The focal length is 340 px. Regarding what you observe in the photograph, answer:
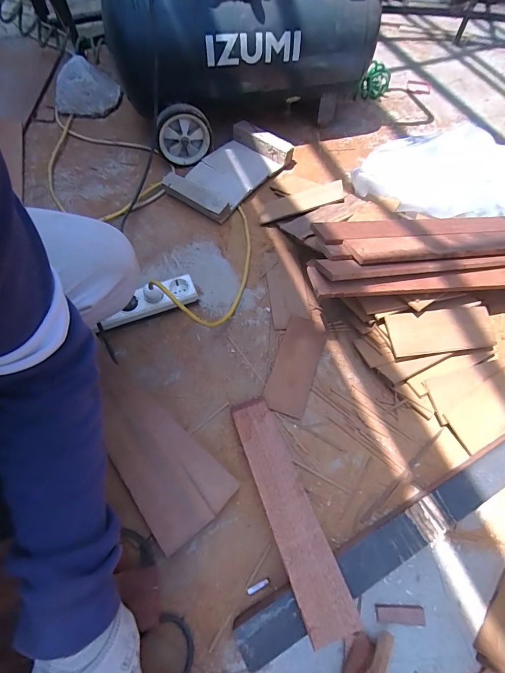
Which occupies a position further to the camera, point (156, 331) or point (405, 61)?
point (405, 61)

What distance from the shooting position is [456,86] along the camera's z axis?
118.5 centimetres

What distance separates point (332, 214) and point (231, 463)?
0.551m

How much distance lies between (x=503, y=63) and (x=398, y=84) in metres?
0.461

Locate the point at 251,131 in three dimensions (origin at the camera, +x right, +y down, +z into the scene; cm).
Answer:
(-0.2, -55.2, 92.6)

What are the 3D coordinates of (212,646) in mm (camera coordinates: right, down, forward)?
(-53, 412, 457)

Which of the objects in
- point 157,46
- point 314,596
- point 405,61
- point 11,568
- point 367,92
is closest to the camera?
point 11,568

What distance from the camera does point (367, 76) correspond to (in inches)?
43.65

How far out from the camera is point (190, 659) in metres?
0.446

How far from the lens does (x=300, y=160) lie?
95.7 cm

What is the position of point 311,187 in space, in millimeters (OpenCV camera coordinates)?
(146, -370, 852)

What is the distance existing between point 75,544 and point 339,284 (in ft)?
1.529

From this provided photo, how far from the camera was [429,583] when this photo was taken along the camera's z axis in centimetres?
50.0

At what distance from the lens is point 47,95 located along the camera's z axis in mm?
1052

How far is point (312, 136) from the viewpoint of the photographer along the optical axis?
3.283 feet

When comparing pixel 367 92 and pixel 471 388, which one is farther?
pixel 367 92

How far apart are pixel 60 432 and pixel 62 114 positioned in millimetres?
1101

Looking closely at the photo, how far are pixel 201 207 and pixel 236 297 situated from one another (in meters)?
0.263

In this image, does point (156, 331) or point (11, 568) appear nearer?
point (11, 568)

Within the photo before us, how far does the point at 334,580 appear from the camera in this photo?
16.99 inches

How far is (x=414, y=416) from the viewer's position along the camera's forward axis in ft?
2.011

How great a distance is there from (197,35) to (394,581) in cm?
106.9

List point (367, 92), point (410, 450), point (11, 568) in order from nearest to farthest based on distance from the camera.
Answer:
1. point (11, 568)
2. point (410, 450)
3. point (367, 92)
